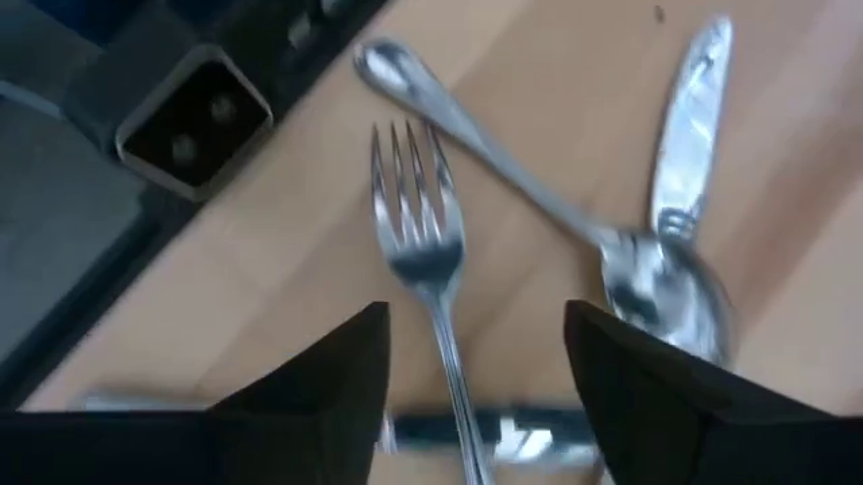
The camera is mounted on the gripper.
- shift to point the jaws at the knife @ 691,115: 0.09m right, 0.04m up
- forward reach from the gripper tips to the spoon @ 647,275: 0.04m
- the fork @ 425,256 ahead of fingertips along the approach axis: 0.05m
